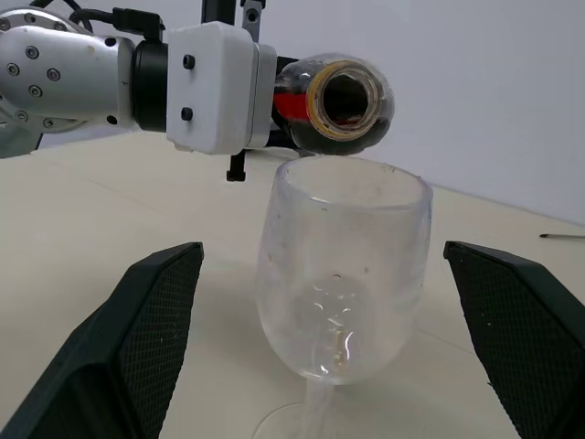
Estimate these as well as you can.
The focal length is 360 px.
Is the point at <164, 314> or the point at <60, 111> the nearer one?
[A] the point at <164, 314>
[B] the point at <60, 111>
[A] the point at <164, 314>
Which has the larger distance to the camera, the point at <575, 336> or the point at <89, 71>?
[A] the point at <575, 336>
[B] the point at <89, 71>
[B] the point at <89, 71>
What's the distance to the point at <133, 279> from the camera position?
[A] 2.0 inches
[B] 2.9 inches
[B] 2.9 inches
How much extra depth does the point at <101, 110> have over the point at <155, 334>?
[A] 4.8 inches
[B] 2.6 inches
[A] 4.8 inches
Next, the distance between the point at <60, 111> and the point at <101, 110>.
0.9 inches
